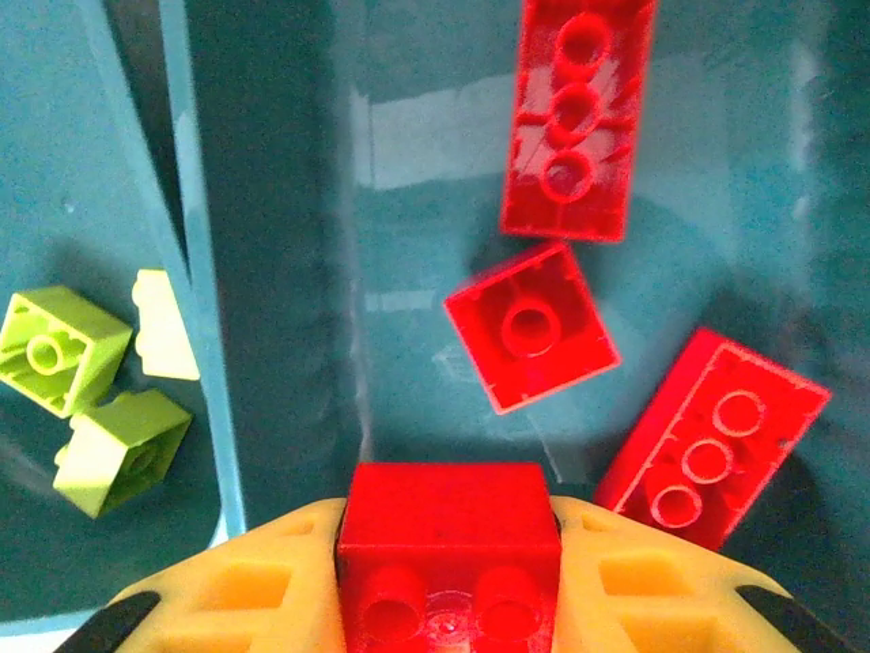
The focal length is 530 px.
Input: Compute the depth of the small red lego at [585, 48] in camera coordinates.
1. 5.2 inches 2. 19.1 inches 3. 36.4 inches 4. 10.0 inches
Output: 1
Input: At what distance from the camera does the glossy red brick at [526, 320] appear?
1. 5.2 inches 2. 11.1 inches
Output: 1
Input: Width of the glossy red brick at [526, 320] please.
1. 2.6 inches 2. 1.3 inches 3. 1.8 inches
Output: 2
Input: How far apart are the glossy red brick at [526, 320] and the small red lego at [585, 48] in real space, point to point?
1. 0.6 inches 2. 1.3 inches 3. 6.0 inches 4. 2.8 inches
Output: 4
